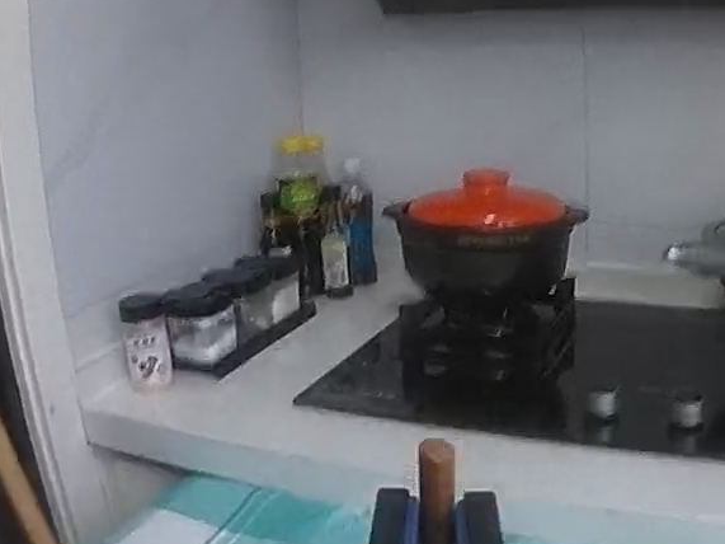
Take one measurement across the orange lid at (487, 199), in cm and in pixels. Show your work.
Physical size: about 17.2 cm
Edges: (420, 196), (564, 203)
Size in the image = sqrt((564 - 420)^2 + (203 - 196)^2) = 144 px
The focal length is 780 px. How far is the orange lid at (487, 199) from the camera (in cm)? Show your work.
Distance = focal length * physical size / size in the image = 780 * 17.2 / 144 = 93.2 cm
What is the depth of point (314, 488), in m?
0.73
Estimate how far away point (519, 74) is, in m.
1.11
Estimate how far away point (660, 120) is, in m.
1.06
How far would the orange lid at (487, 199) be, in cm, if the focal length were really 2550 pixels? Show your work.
Distance = focal length * physical size / size in the image = 2550 * 17.2 / 144 = 304.6 cm
